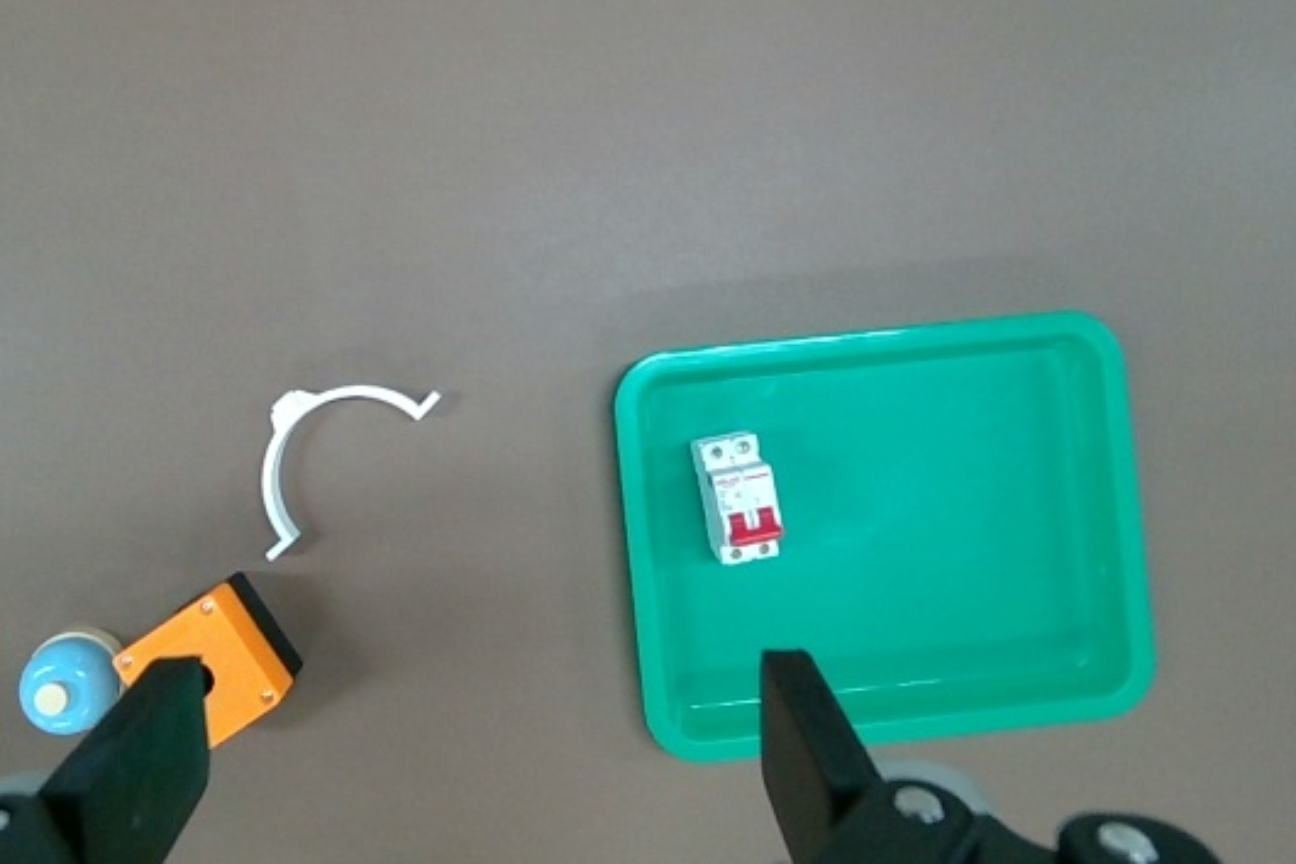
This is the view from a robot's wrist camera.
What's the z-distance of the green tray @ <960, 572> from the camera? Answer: ~62.9 cm
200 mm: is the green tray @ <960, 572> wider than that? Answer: yes
